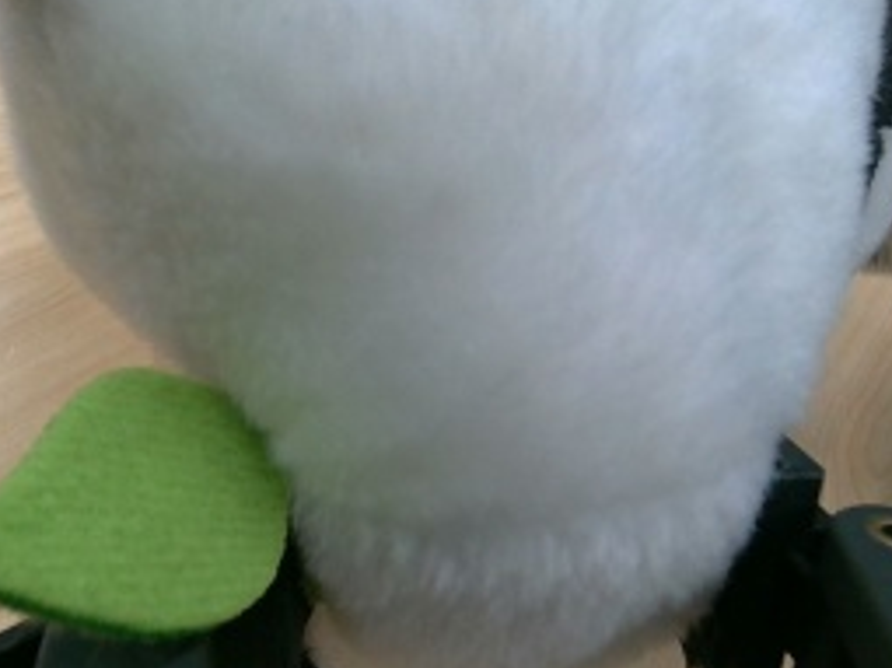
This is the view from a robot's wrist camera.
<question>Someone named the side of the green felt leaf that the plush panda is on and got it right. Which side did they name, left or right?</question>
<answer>right</answer>
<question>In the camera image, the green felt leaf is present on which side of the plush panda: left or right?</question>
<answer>left</answer>
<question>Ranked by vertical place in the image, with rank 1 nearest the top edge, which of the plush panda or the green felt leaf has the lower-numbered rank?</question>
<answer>the plush panda</answer>
